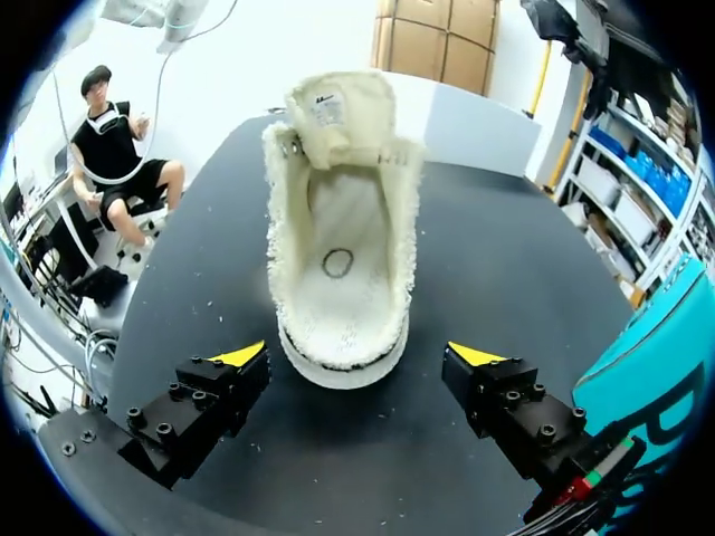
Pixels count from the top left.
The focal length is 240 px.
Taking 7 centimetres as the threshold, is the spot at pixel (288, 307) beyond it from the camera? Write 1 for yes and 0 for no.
1
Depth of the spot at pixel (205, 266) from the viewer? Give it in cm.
17.1 centimetres
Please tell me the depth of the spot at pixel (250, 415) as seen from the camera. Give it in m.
0.104 metres
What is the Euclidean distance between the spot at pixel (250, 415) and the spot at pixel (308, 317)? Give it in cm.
7.1 centimetres
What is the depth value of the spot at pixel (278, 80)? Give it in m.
1.047 metres
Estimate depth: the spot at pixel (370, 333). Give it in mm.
136 millimetres
